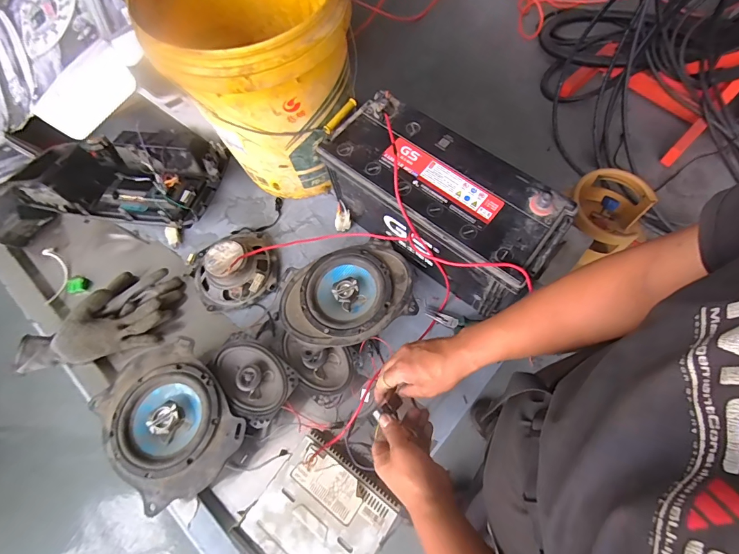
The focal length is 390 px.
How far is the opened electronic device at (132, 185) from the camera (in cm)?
75.8
